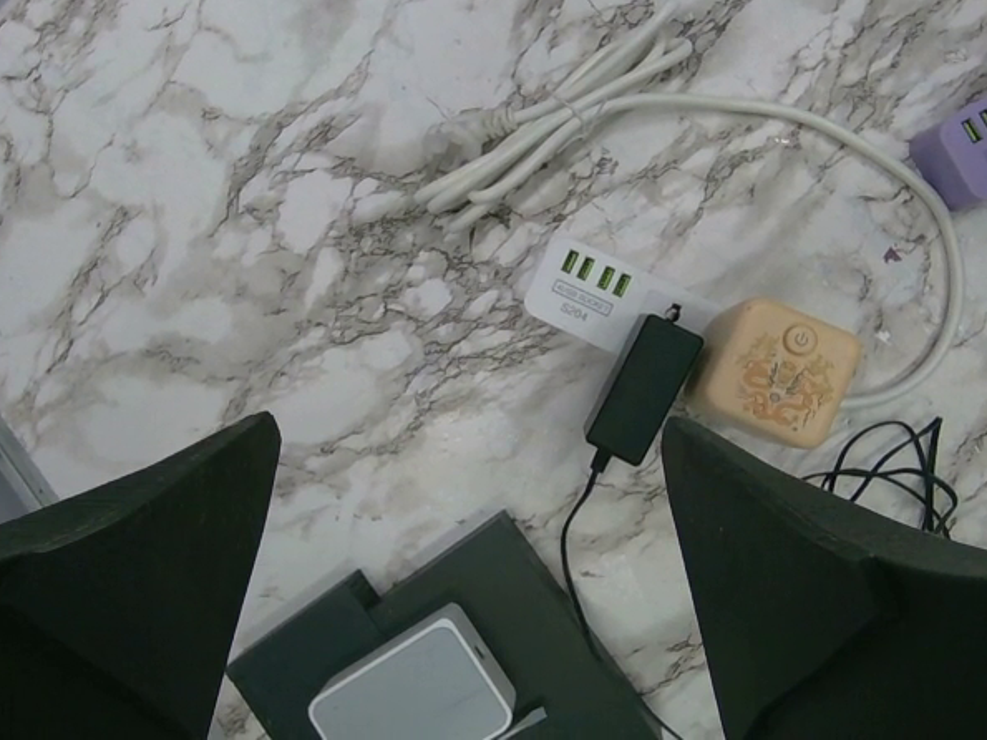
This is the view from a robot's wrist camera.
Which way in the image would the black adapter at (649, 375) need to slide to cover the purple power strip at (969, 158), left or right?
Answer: right
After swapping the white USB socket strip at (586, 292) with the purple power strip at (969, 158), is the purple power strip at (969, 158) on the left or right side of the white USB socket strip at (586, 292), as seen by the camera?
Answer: left
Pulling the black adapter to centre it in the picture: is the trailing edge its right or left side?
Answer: right
